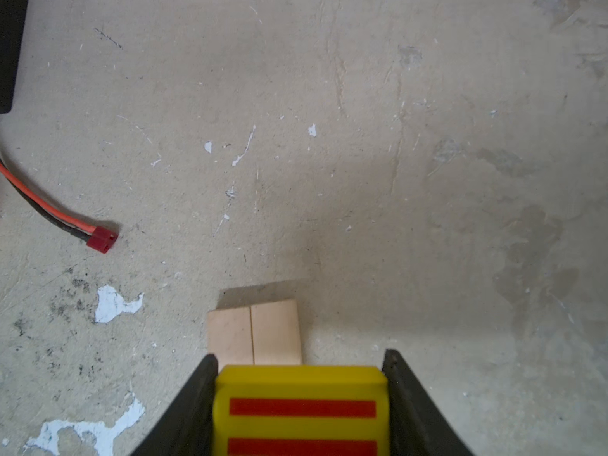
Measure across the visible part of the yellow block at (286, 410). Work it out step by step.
Actual size ≈ 5.2 cm
Edge pixels: (213, 410), (388, 410)
Size in the image = 388 − 213 = 175 px
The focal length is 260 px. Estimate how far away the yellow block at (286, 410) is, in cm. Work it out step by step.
Depth = focal length × actual size / size in the image = 260 × 5.2 / 175 = 7.7 cm
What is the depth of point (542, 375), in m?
0.14
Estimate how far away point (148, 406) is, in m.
0.15
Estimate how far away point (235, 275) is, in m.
0.16
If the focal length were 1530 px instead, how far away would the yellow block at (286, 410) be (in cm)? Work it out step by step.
Depth = focal length × actual size / size in the image = 1530 × 5.2 / 175 = 45.5 cm
